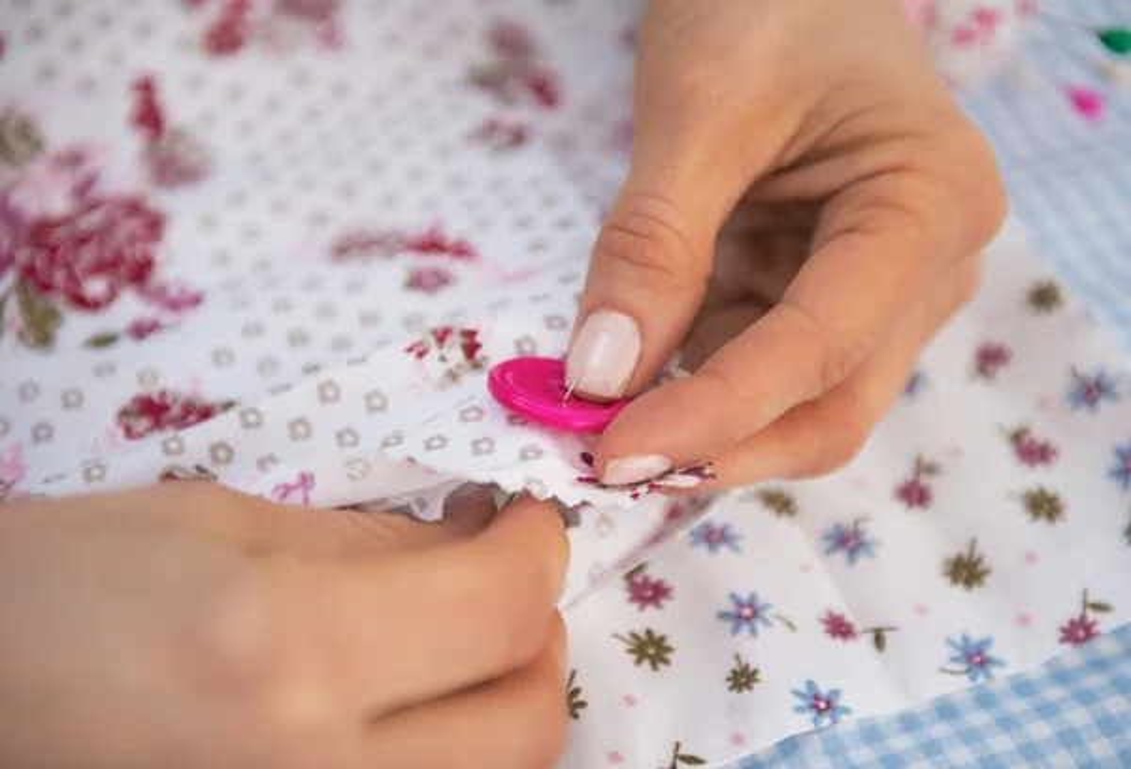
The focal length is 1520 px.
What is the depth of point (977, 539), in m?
0.294
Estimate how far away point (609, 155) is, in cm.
35.8
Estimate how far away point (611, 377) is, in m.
0.263
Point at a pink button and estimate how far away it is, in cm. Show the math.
Location: (547, 394)
Edge pixels: (491, 372), (611, 421)
Size in the image = √((611 − 491)² + (421 − 372)²) = 130 px
Real size ≈ 2.2 cm
Depth = focal length × real size / size in the image = 1520 × 2.2 / 130 = 25.7 cm
